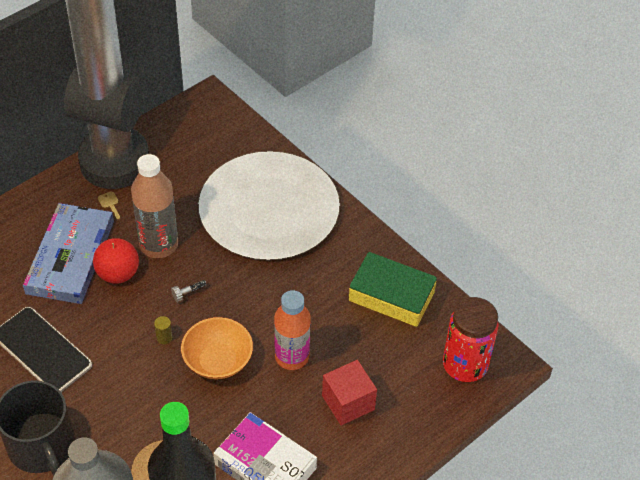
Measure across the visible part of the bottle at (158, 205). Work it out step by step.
Actual span: about 5.5 cm
Opposite edges: (134, 209), (173, 203)
Span in pixels = sqrt((173 - 134)^2 + (209 - 203)^2) = 39 px
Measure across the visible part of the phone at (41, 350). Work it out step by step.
Actual span: about 6.9 cm
Opposite edges: (26, 368), (59, 332)
Span in pixels = sqrt((59 - 26)^2 + (368 - 332)^2) = 49 px
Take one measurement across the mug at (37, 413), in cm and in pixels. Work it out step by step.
Actual span: about 11.7 cm
Opposite edges: (37, 381), (37, 472)
Span in pixels = 472 - 381 = 91 px
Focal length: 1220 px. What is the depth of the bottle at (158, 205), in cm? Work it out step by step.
Distance from the camera = focal length * actual span / span in pixels = 1220 * 5.5 / 39 = 172.1 cm
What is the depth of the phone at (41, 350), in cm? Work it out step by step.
Distance from the camera = focal length * actual span / span in pixels = 1220 * 6.9 / 49 = 171.8 cm
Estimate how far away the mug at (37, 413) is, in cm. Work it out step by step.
Distance from the camera = focal length * actual span / span in pixels = 1220 * 11.7 / 91 = 156.9 cm
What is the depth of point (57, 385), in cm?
165.1
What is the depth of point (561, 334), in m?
2.57
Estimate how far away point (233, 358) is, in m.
1.69
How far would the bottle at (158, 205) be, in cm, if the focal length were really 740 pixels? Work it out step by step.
Distance from the camera = focal length * actual span / span in pixels = 740 * 5.5 / 39 = 104.4 cm
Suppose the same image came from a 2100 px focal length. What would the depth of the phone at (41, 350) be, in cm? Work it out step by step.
Distance from the camera = focal length * actual span / span in pixels = 2100 * 6.9 / 49 = 295.7 cm
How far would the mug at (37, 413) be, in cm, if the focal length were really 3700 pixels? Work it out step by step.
Distance from the camera = focal length * actual span / span in pixels = 3700 * 11.7 / 91 = 475.7 cm
